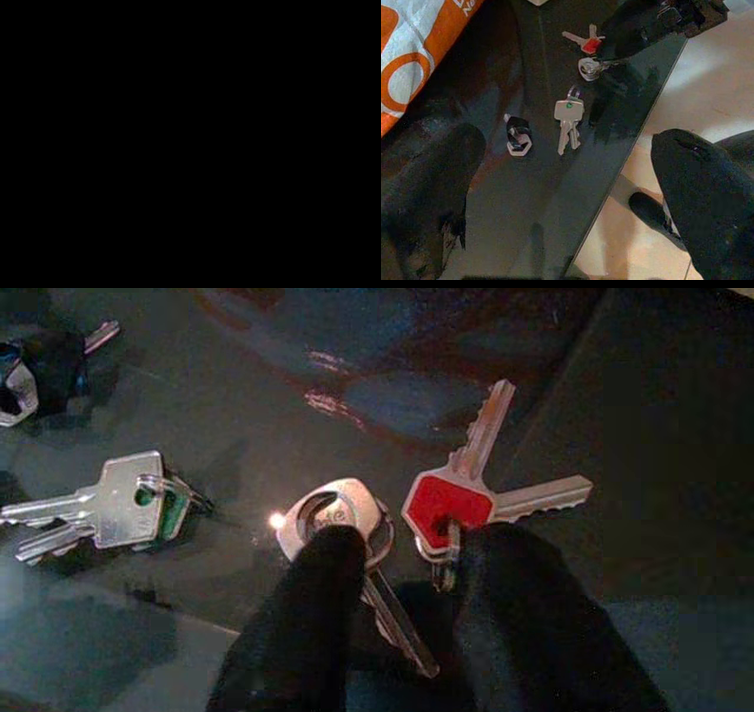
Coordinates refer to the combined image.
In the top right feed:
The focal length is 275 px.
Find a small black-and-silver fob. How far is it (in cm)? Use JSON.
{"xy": [517, 140], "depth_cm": 25.5}
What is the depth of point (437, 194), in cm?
6.9
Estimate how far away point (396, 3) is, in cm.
22.8
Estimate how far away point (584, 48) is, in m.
0.299
